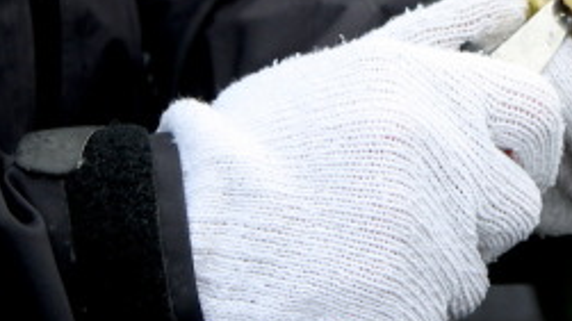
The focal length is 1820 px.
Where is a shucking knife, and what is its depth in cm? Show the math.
Position in the image: (536, 37)
Edge pixels: (504, 60), (566, 12)
Span in pixels = √((566 − 504)² + (60 − 12)²) = 78 px
Real span ≈ 2.7 cm
Distance = focal length × real span ÷ span in pixels = 1820 × 2.7 ÷ 78 = 63.0 cm
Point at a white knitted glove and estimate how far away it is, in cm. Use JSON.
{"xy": [365, 190], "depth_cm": 58.2}
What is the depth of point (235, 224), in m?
0.578
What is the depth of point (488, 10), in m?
0.625
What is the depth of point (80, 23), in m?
0.643
